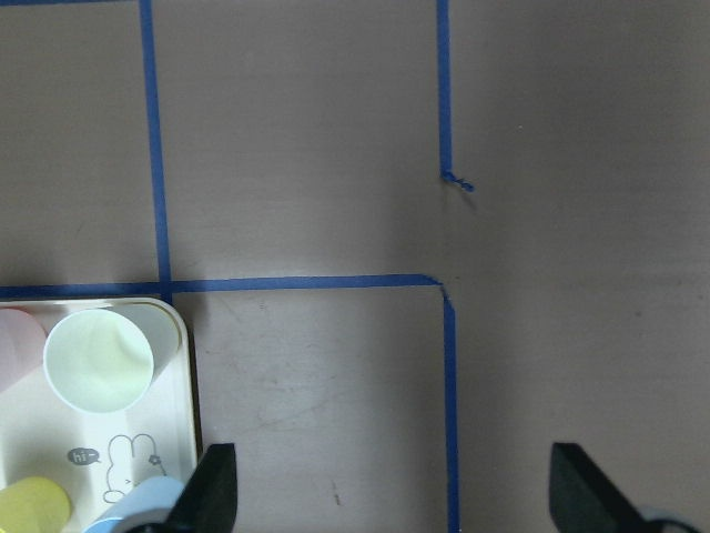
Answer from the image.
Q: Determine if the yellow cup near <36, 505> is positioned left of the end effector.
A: yes
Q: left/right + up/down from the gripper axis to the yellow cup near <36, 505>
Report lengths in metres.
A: Go 0.276 metres left and 0.164 metres down.
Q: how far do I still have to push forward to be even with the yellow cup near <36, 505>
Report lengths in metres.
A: Around 0.237 metres forward.
